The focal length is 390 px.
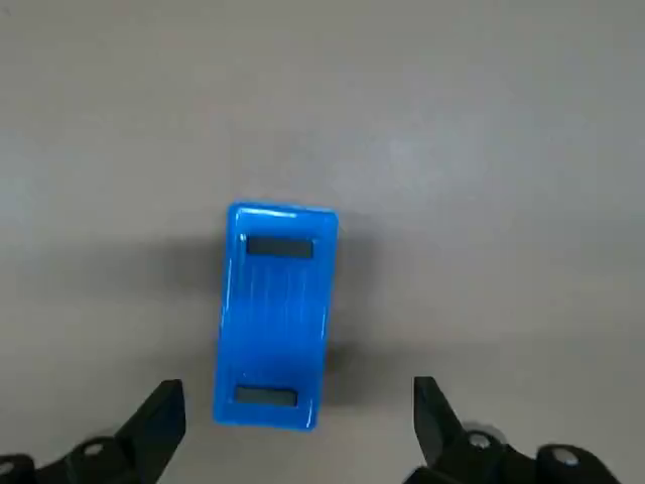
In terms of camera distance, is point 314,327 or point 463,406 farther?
point 463,406

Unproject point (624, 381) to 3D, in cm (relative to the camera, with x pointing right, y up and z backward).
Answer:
(16.9, -7.8, -21.8)

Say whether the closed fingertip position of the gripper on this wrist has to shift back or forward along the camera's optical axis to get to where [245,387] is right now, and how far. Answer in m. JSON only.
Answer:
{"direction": "forward", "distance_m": 0.030}

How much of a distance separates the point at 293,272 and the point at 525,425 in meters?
0.162

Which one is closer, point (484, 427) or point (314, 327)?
point (314, 327)

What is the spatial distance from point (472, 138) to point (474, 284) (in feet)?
0.260

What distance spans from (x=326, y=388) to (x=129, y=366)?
0.113 metres

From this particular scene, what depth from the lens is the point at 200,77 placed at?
0.680 ft

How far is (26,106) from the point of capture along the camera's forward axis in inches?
8.26

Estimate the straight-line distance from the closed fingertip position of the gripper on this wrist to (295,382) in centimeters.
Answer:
3.3

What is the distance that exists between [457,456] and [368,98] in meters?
0.173

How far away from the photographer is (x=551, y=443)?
0.726ft

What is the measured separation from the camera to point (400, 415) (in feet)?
0.726

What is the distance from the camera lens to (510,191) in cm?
21.0

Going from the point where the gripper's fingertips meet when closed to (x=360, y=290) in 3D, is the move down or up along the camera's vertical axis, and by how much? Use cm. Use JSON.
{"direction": "up", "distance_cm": 2.9}

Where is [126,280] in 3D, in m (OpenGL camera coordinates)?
(-0.110, -0.021, -0.217)

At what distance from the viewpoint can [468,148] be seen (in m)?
0.208

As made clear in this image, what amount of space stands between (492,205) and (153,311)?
196 millimetres

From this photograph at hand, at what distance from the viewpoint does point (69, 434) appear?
0.225 meters

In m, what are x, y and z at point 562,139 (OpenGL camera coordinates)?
(0.128, 0.056, -0.207)

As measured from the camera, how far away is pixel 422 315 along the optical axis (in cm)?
21.6

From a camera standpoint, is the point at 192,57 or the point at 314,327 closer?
the point at 314,327

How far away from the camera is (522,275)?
0.701 feet

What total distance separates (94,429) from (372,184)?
21.3 centimetres

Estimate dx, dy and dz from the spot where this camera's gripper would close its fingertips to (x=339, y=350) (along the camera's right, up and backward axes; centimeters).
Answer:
(1.7, -0.5, -6.3)
